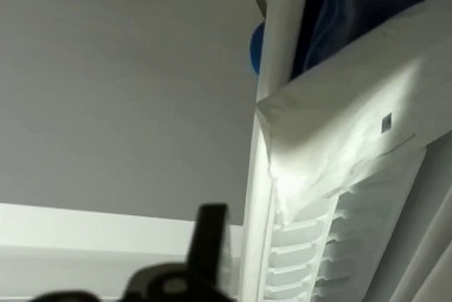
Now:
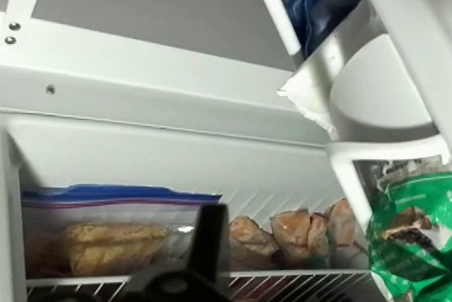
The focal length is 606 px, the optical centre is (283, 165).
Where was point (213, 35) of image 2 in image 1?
out of view
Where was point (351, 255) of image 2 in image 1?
out of view
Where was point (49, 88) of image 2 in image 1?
out of view
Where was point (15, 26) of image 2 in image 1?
out of view
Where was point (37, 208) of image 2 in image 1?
out of view
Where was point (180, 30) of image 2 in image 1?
out of view
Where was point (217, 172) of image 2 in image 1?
out of view
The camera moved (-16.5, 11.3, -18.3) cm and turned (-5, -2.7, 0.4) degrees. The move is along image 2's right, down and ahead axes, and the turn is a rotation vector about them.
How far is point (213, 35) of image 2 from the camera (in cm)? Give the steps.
In image 1: out of view, so can't triangulate
Depth ≈ 72.8 cm
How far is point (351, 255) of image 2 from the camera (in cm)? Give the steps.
In image 1: out of view, so can't triangulate
Depth ≈ 106.6 cm
